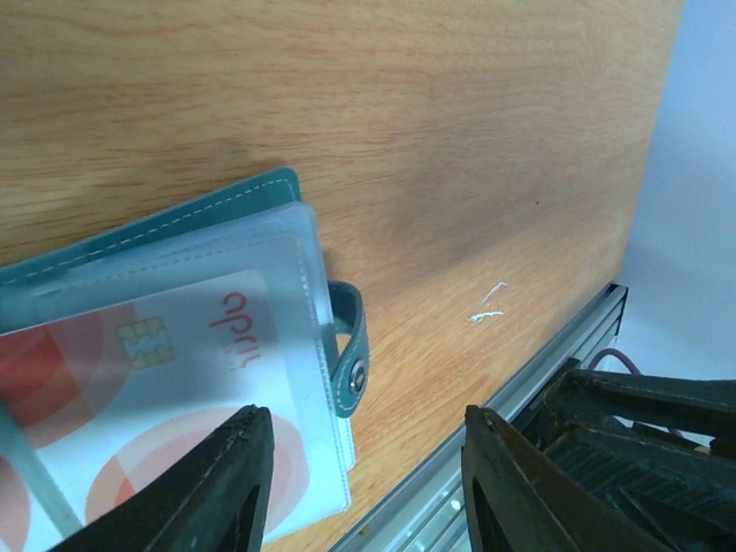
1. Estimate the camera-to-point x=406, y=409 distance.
8.7in
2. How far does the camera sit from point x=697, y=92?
19.3in
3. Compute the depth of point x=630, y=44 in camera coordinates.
13.8in
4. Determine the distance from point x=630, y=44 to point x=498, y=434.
15.3in
